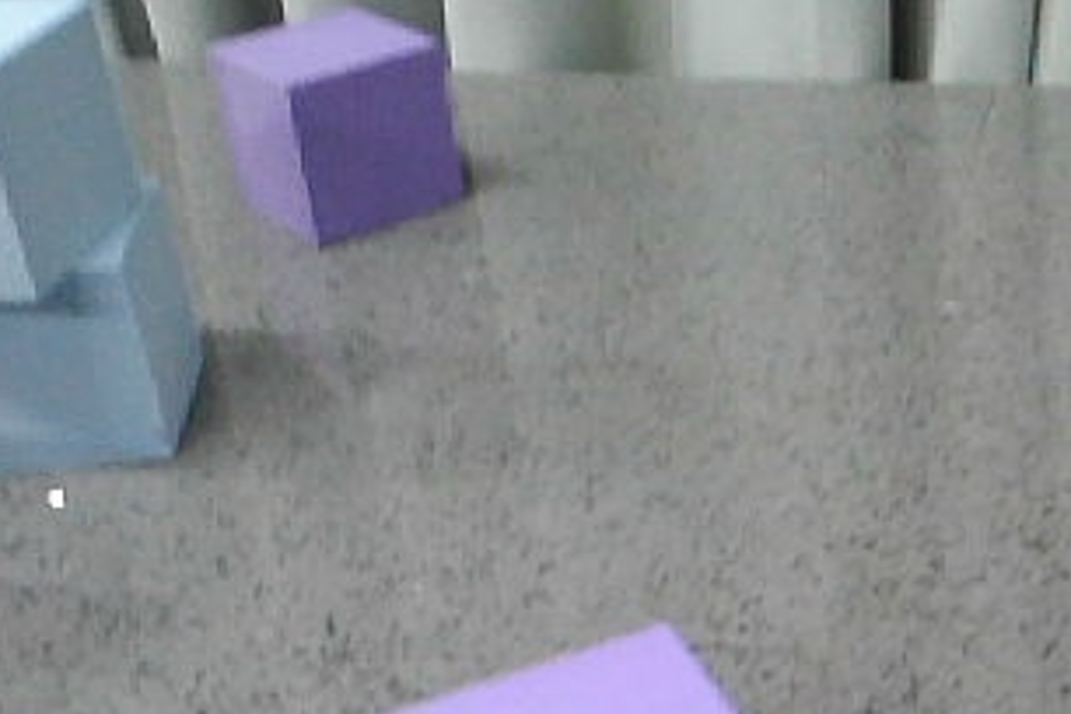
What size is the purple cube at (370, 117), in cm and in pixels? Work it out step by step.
Real size ≈ 8.0 cm
Edge pixels: (231, 152), (448, 98)
Size in the image = √((448 - 231)² + (152 - 98)²) = 224 px
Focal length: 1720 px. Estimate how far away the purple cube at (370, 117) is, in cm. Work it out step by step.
Depth = focal length × real size / size in the image = 1720 × 8.0 / 224 = 61.4 cm
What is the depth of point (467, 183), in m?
0.638
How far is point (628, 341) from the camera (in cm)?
52.6
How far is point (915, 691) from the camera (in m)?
0.376
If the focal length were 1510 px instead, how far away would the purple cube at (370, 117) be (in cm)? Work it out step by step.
Depth = focal length × real size / size in the image = 1510 × 8.0 / 224 = 53.9 cm
